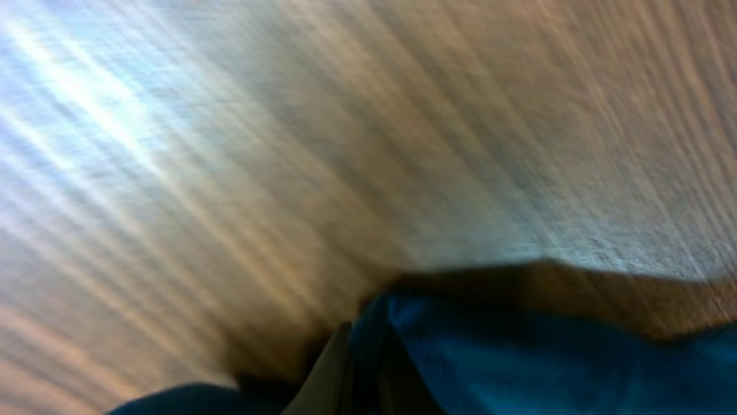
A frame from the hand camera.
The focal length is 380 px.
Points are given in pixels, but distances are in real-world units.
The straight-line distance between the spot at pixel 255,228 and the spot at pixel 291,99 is 33 mm.
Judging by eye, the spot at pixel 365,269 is 98 mm from the camera.
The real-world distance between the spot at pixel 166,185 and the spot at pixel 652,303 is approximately 133 mm.
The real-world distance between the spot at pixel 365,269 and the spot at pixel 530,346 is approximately 50 mm.
